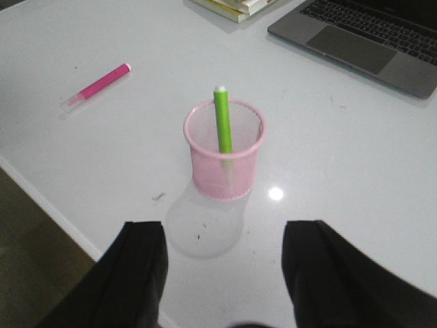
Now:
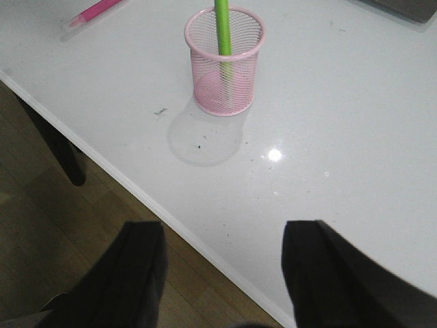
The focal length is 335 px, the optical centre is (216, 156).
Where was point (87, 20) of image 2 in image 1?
[86, 98]
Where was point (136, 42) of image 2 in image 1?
[136, 119]
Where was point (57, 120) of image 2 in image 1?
[52, 207]
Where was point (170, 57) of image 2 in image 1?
[169, 135]
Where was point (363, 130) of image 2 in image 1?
[369, 219]
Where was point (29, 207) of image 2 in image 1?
[24, 260]
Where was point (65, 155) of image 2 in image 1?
hidden
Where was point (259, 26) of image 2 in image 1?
[259, 119]
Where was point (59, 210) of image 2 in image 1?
[54, 264]
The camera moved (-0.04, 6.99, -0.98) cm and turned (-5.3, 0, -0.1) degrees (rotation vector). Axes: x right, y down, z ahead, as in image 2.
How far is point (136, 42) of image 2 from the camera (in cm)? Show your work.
In image 1: (136, 119)
Lens distortion: small
Without the rotation = (136, 119) rotated by (5.3, 0, 0.1) degrees = (135, 87)
Disparity in y = 87 - 42 = 45 px
Pixels from centre = 87 - 156 = -69 px
Depth = (focal length × move down - pixels from centre × move ahead) / disparity = (335 × 6.99 - (-69) × (-0.98)) / 45 = (2341.65 - 67.62) / 45 = 2274.03 / 45 = 50.5 cm
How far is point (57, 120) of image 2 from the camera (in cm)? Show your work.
In image 1: (52, 207)
Lens distortion: small
Without the rotation = (52, 207) rotated by (5.3, 0, 0.1) degrees = (54, 175)
Disparity in y = 175 - 120 = 55 px
Pixels from centre = 175 - 156 = 19 px
Depth = (focal length × move down - pixels from centre × move ahead) / disparity = (335 × 6.99 - 19 × (-0.98)) / 55 = (2341.65 - (-18.62)) / 55 = 2360.27 / 55 = 42.9 cm
